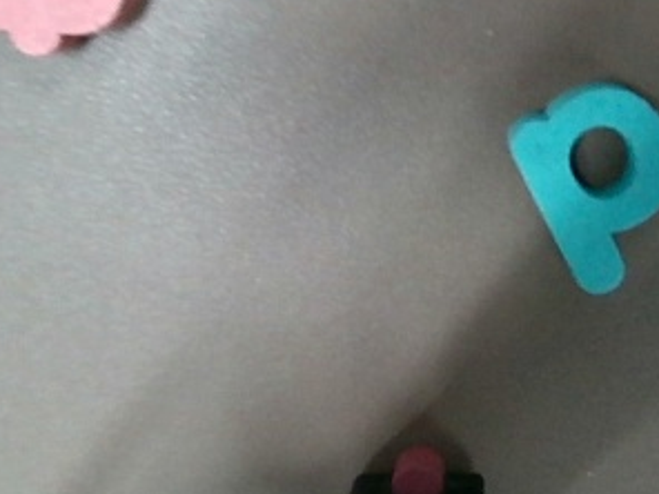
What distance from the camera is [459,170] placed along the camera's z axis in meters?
0.14

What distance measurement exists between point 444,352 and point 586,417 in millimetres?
29

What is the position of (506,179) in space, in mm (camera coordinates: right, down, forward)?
(30, -12, 144)

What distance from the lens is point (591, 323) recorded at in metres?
0.15

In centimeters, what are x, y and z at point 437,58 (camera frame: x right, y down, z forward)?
(1.8, -3.1, 14.0)

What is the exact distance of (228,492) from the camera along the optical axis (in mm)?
164

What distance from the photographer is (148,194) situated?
0.497ft

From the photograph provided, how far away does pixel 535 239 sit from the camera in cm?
14.6

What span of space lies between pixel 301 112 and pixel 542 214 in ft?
0.14

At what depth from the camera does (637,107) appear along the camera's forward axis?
0.433 feet

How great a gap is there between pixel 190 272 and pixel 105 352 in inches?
0.83

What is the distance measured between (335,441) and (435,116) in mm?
61

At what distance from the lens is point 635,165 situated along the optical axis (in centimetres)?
13.4

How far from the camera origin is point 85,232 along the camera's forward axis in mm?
154

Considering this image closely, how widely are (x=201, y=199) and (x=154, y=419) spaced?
41 millimetres

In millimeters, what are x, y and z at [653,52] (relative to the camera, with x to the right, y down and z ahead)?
(54, -32, 135)

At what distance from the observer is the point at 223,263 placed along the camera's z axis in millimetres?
153

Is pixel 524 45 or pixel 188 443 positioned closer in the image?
pixel 524 45

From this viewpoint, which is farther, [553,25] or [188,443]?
[188,443]
